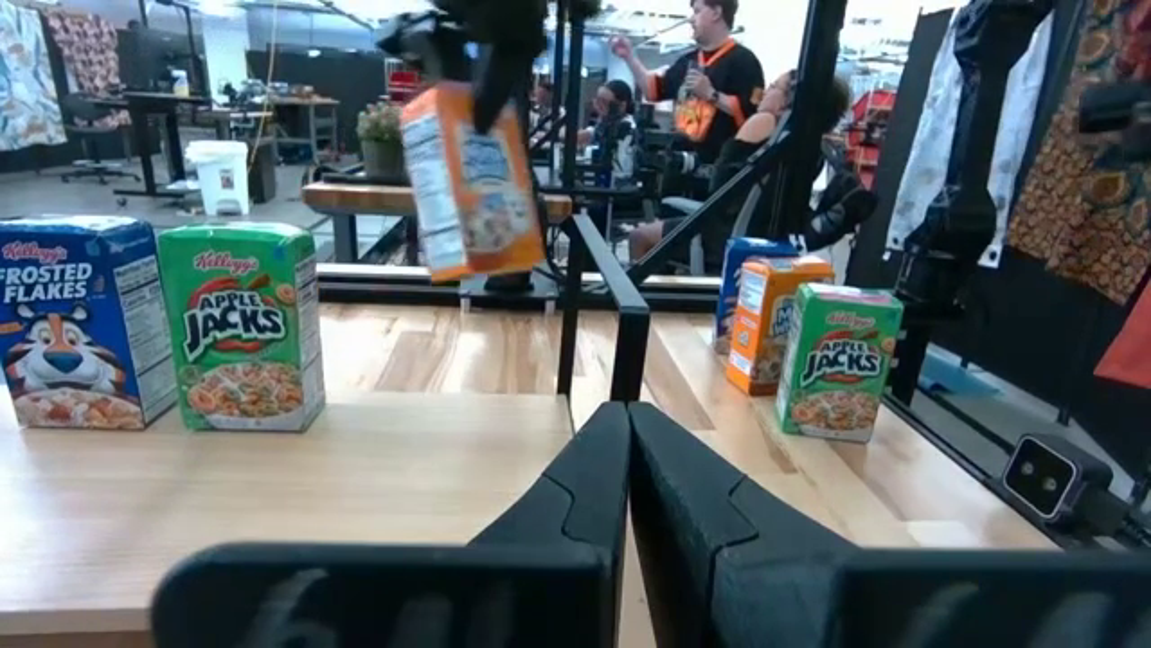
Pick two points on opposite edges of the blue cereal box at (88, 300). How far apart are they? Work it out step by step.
True size ≈ 12.5 cm
Endpoints: (88, 216), (88, 427)
Size in pixels = 427 - 216 = 211 px
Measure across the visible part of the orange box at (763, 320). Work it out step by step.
True size ≈ 13.1 cm
Endpoints: (732, 381), (795, 260)
Size in pixels = √((795 - 732)² + (381 - 260)²) = 136 px
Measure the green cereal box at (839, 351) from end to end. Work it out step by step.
True size ≈ 12.5 cm
Endpoints: (825, 436), (851, 289)
Size in pixels = √((851 - 825)² + (436 - 289)²) = 149 px
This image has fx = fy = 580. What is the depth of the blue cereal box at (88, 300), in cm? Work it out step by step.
Distance from the camera = focal length · true size / size in pixels = 580 · 12.5 / 211 = 34.4 cm
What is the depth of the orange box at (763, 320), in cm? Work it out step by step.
Distance from the camera = focal length · true size / size in pixels = 580 · 13.1 / 136 = 55.9 cm
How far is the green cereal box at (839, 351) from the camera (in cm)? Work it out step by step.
Distance from the camera = focal length · true size / size in pixels = 580 · 12.5 / 149 = 48.7 cm
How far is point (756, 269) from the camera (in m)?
0.541
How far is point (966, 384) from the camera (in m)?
2.371
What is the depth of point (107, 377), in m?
0.338
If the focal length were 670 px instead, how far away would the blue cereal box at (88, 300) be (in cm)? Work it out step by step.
Distance from the camera = focal length · true size / size in pixels = 670 · 12.5 / 211 = 39.7 cm
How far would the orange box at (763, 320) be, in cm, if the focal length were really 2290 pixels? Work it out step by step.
Distance from the camera = focal length · true size / size in pixels = 2290 · 13.1 / 136 = 220.6 cm
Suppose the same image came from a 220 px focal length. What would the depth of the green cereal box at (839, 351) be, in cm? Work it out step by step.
Distance from the camera = focal length · true size / size in pixels = 220 · 12.5 / 149 = 18.5 cm
